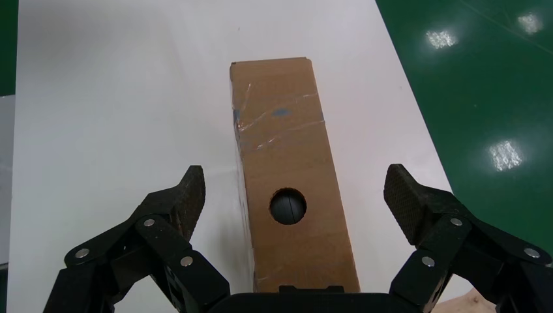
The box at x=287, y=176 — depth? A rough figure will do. 15 cm
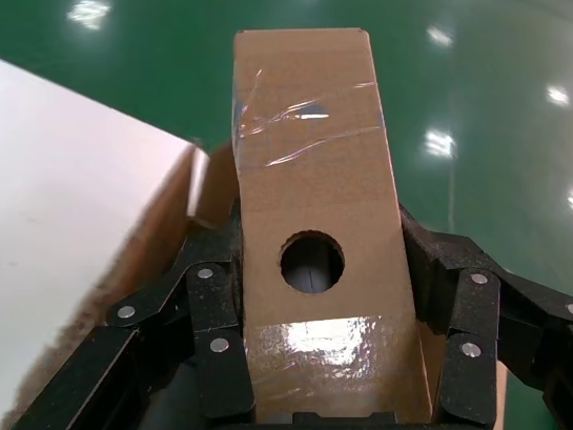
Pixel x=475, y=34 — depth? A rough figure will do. 88 cm
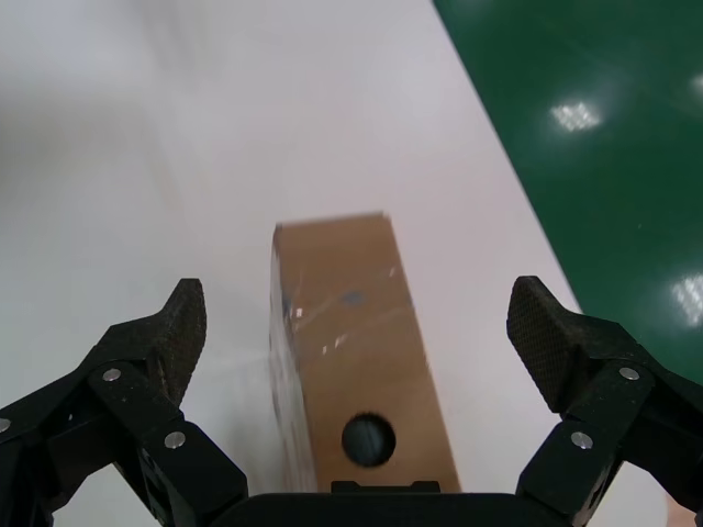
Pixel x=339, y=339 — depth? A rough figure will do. 18 cm
